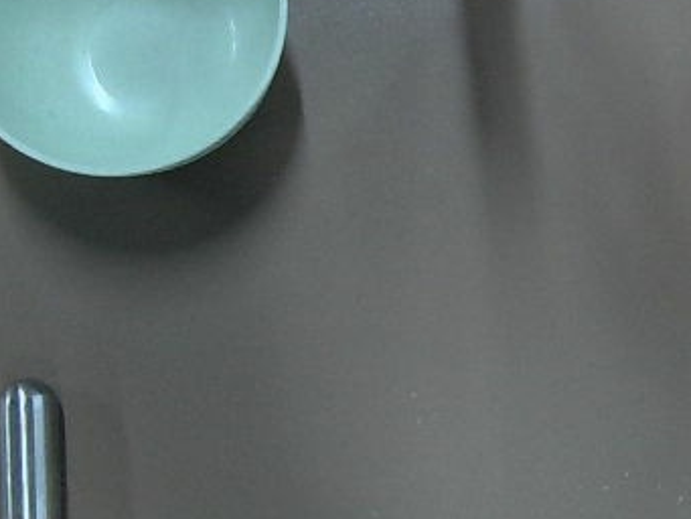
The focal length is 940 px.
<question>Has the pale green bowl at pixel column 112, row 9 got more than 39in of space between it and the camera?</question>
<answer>Nope</answer>
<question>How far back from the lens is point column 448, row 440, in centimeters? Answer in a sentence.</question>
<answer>From the viewpoint of this photo, point column 448, row 440 is 41.1cm away.</answer>
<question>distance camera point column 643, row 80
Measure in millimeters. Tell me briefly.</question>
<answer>Point column 643, row 80 sits 421mm from the camera.</answer>
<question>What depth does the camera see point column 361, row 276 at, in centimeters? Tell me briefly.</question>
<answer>Point column 361, row 276 appears at a camera distance of 42.1cm.</answer>
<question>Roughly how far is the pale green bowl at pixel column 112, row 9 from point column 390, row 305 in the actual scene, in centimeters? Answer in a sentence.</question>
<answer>distance from the pale green bowl at pixel column 112, row 9 to point column 390, row 305 is roughly 17.9cm</answer>
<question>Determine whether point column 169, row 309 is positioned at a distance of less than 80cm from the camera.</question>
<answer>Yep</answer>
